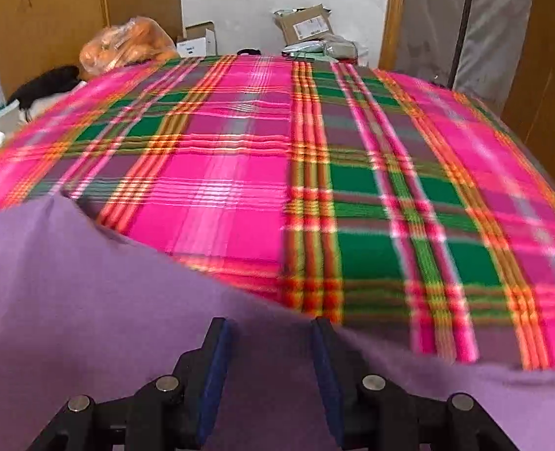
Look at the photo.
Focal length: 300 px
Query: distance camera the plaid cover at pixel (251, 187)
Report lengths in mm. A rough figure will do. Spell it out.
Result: two hundred eight millimetres
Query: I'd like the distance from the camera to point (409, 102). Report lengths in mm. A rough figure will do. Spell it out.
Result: three hundred sixty-three millimetres
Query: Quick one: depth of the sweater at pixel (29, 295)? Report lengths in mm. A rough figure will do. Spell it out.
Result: one hundred twenty-four millimetres
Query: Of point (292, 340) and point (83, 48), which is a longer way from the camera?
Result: point (83, 48)
